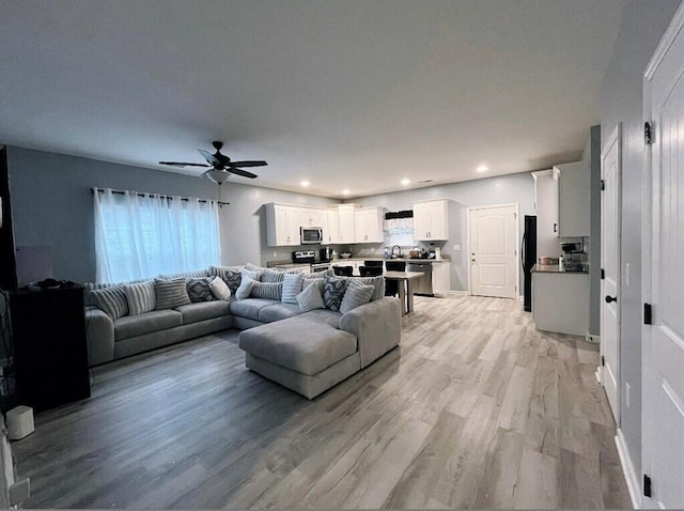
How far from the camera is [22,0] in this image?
1.51 metres

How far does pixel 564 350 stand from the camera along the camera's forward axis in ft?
11.0

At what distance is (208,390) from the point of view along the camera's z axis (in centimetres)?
273

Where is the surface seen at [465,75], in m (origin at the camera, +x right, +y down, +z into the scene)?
(1.00, -1.46, 2.36)

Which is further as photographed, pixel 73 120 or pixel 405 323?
pixel 405 323

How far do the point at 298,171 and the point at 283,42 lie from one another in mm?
3403

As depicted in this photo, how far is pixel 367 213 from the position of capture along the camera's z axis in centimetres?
791

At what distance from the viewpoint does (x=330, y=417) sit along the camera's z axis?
225cm

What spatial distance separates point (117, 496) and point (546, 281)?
15.7 ft

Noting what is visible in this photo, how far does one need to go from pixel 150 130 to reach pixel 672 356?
440cm

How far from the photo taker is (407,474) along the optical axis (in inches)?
65.9

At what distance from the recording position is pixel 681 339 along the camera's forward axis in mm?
978

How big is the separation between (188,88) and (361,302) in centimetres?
264

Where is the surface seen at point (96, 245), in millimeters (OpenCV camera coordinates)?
(-3582, -148, 4242)

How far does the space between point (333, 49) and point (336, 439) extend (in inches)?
105

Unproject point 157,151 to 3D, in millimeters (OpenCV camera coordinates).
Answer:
(-2546, -1439, 4012)

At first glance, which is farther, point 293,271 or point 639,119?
point 293,271

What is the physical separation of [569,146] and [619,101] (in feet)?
9.17

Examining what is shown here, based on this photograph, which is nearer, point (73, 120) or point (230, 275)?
point (73, 120)

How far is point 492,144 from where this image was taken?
13.4ft

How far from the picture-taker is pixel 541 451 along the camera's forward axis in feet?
5.95

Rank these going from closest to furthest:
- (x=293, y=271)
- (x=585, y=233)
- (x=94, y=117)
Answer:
(x=94, y=117)
(x=585, y=233)
(x=293, y=271)

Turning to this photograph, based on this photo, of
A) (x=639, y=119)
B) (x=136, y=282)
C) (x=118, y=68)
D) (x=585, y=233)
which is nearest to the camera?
(x=639, y=119)
